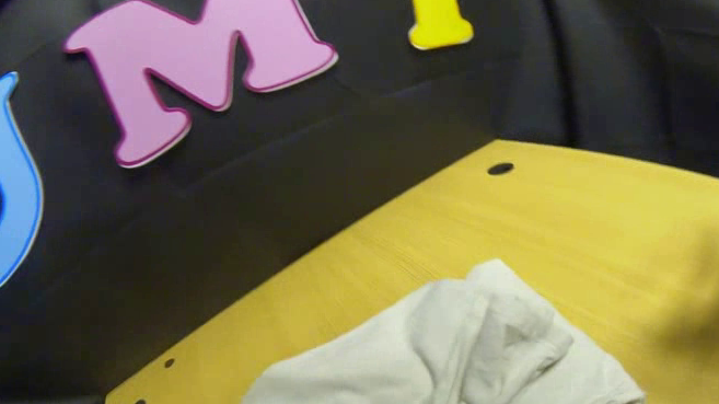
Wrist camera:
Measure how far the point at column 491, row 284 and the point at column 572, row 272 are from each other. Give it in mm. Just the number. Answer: 114
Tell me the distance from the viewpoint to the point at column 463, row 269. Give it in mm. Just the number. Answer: 435
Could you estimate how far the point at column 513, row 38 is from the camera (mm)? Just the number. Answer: 674
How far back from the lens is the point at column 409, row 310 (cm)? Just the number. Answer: 32
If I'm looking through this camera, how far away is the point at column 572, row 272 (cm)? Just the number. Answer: 34
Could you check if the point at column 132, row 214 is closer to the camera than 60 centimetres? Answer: Yes
